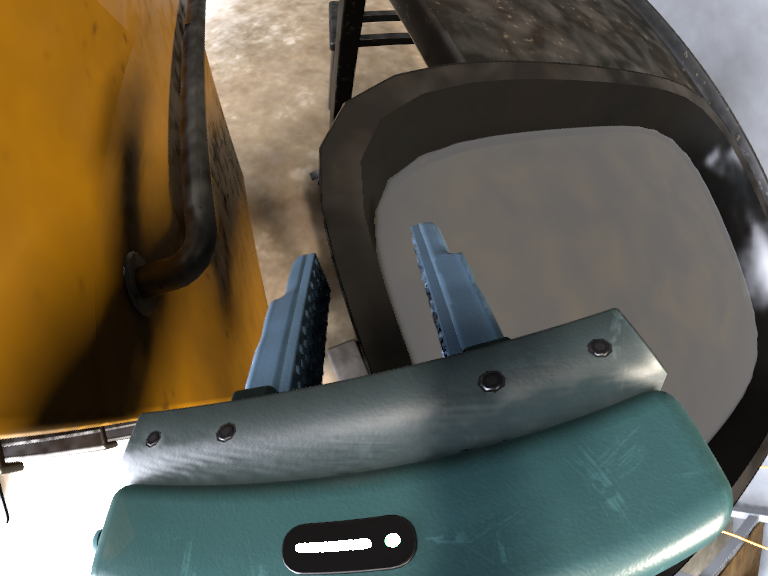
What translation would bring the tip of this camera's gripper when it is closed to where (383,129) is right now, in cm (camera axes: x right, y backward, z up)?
(0.6, -0.3, 5.9)

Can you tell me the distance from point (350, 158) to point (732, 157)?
1.188 ft

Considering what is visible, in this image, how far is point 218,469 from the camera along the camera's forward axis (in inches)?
2.21

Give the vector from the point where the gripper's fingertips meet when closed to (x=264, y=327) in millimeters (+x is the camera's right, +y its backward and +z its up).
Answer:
(-32, 40, -25)

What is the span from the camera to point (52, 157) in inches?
3.73

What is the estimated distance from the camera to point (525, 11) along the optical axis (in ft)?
1.198

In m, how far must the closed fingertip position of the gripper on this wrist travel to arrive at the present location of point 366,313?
0.035

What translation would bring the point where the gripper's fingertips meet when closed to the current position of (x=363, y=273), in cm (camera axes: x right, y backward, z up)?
(-0.1, 2.4, -0.7)

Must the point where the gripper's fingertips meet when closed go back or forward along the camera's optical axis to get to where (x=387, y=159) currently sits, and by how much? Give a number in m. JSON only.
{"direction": "forward", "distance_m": 0.024}

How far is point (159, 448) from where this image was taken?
0.062 metres

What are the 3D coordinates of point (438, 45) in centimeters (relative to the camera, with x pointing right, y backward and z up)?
(4.9, -27.7, 21.6)

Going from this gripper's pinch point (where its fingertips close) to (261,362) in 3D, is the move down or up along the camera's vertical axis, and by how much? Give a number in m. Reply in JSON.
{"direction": "down", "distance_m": 0.033}

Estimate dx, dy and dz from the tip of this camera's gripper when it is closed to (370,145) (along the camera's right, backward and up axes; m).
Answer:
(0.001, 0.006, 0.048)

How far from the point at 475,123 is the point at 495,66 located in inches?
1.46

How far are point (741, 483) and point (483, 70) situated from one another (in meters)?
0.305

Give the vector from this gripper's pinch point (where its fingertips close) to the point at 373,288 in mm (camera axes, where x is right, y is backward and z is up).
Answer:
(3, 25, -12)

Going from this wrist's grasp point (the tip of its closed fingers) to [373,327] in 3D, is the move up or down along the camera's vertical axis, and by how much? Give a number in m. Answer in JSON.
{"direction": "down", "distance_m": 0.025}

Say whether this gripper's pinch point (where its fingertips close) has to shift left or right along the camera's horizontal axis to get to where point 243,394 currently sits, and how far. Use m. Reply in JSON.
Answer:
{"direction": "left", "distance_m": 0.029}

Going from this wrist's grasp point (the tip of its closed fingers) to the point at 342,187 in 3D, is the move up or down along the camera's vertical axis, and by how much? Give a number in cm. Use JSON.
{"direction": "up", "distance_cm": 2.6}

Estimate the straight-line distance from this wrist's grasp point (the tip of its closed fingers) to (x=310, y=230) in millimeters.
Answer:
983
